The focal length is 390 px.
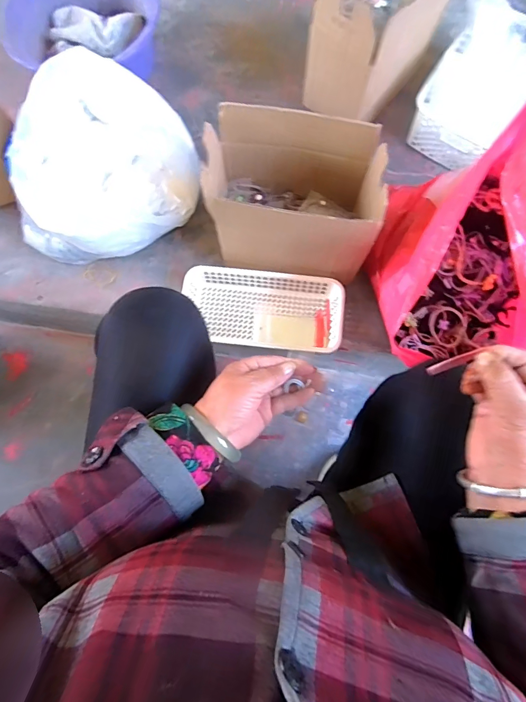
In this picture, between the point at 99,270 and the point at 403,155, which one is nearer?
the point at 99,270

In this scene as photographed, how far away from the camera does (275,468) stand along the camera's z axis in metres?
0.805

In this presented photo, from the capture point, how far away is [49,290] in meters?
0.702

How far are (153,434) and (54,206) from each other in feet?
1.511

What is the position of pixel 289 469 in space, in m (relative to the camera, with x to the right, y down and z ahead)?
(0.055, 0.244, 0.798)

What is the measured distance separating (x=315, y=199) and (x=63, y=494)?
0.549m

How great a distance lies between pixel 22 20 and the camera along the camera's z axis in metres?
0.710

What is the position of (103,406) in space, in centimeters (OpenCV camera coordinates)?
(-16.9, 5.9, 41.2)

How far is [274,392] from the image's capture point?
1.360 ft

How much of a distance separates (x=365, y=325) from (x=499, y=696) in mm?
548

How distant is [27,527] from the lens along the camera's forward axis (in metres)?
0.303

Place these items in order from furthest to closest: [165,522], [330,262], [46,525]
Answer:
[330,262] → [165,522] → [46,525]

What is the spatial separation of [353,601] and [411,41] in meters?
0.819

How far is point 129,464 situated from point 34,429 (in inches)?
25.67

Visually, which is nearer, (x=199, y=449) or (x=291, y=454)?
(x=199, y=449)

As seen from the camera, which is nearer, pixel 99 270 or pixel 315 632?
pixel 315 632

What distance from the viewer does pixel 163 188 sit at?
60.2cm

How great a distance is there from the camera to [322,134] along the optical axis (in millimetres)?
549

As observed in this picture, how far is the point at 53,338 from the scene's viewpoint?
0.892 meters

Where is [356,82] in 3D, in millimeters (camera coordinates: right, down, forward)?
(157, -451, 653)

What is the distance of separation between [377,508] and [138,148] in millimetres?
657

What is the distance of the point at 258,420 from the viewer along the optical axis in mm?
397

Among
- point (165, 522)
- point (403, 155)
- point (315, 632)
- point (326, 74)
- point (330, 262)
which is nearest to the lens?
point (315, 632)
